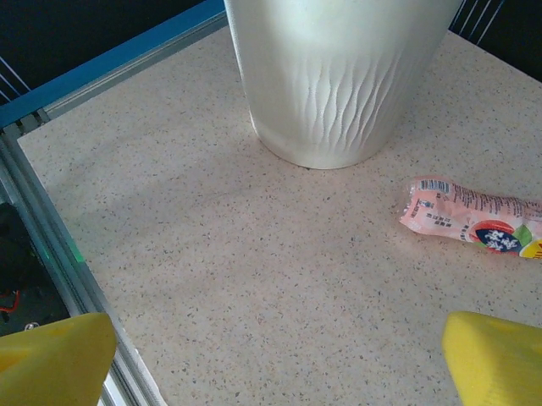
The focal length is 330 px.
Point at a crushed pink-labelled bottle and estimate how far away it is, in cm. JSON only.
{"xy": [439, 207], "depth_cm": 36.6}
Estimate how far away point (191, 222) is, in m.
0.438
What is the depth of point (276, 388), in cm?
34.5
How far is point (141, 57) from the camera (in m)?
0.615
